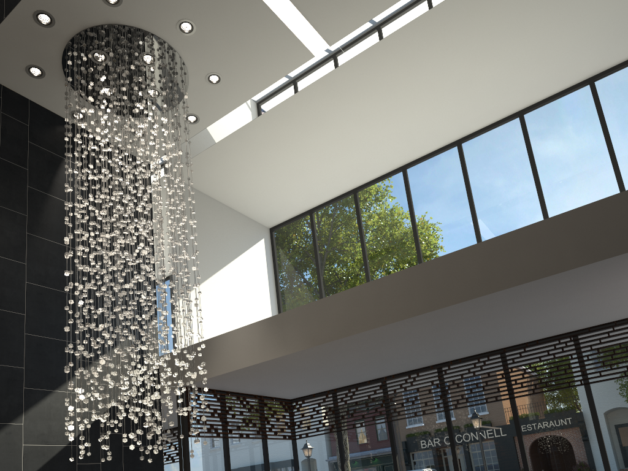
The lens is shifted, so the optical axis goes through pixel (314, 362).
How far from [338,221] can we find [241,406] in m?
3.41

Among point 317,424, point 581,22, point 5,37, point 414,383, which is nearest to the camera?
point 5,37

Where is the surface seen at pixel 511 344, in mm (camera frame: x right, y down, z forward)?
(2469, -228, 6621)

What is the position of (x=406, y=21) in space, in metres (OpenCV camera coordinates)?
(0.97, -3.58, 5.55)

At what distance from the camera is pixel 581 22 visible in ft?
19.1

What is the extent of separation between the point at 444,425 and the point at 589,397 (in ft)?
5.90

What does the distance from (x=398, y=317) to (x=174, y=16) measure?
367cm

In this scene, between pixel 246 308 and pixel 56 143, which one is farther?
pixel 246 308

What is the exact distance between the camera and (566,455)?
6250mm

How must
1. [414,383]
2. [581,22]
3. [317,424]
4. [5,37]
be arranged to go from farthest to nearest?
[317,424] > [414,383] > [581,22] > [5,37]

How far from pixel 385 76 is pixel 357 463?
512 centimetres

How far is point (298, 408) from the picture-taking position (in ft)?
27.9

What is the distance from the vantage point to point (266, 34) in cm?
550

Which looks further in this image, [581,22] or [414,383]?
[414,383]

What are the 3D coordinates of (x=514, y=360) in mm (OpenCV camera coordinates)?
(2543, -28, 6715)

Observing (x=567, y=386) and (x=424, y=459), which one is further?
(x=424, y=459)

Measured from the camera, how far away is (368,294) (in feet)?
17.7

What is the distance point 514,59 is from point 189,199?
420 cm

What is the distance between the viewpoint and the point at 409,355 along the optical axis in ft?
21.6

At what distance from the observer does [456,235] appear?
24.4ft

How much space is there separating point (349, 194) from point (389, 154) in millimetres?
1036

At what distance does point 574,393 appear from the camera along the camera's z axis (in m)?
6.30

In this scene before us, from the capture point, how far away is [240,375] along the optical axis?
6552 millimetres
